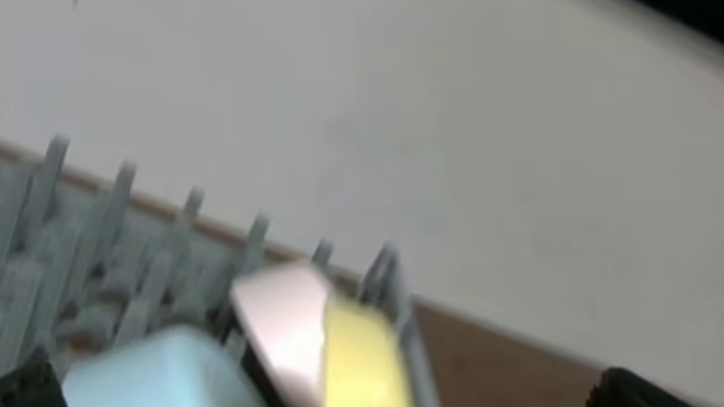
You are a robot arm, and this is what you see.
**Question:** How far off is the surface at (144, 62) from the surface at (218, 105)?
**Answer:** About 3.2 in.

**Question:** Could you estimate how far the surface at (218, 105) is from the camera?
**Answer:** About 23.2 in.

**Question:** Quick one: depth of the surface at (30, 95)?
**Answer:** About 22.2 in.

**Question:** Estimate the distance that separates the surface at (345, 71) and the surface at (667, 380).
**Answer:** About 21.8 in.

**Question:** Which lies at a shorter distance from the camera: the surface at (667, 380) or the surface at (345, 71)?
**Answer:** The surface at (345, 71).

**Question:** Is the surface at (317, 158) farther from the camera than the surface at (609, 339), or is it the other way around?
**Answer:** The surface at (609, 339).

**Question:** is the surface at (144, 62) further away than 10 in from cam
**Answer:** Yes.

